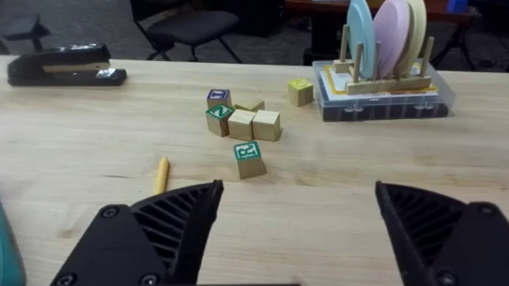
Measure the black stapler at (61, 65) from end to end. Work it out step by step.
True span ≈ 16.2 cm
Edges: (8, 65), (109, 65)
Apparent span = 109 - 8 = 101 px
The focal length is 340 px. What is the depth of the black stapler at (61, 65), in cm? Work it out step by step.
Distance from the camera = focal length * true span / apparent span = 340 * 16.2 / 101 = 54.5 cm
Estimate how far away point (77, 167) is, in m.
0.424
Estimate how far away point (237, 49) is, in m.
2.742
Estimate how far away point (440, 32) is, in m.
2.714
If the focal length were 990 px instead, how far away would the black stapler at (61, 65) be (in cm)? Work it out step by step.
Distance from the camera = focal length * true span / apparent span = 990 * 16.2 / 101 = 158.8 cm
